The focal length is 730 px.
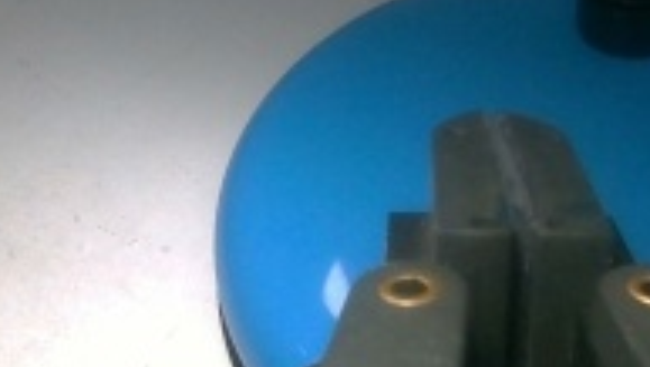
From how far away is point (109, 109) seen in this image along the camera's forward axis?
20.7cm

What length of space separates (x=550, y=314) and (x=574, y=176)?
19 millimetres

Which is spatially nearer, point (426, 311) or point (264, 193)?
point (426, 311)

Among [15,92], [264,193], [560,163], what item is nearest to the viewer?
[560,163]

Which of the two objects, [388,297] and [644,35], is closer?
[388,297]

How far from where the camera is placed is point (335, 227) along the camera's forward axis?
13.2 centimetres

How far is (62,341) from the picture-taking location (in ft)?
0.52

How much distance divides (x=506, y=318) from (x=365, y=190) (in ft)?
0.19

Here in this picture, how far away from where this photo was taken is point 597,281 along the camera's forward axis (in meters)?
0.07

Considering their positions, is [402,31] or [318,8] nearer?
[402,31]

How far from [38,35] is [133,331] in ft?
0.40

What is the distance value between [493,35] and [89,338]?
107 millimetres

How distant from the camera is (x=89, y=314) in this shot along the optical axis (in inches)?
6.38

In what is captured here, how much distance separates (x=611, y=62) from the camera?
0.15m

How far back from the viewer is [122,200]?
0.601 feet

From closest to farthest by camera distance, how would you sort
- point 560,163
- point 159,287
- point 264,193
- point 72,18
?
point 560,163 < point 264,193 < point 159,287 < point 72,18

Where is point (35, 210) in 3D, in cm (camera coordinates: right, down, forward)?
(-6.8, 0.6, 18.6)

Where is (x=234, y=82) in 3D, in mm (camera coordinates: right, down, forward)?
(-24, -28, 206)

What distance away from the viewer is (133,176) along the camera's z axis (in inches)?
7.39

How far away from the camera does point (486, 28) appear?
16.1 centimetres

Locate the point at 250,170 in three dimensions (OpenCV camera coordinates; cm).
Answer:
(-1.4, -0.3, 14.7)

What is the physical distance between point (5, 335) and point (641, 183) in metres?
0.13

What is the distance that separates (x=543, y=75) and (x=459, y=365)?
9.9 cm
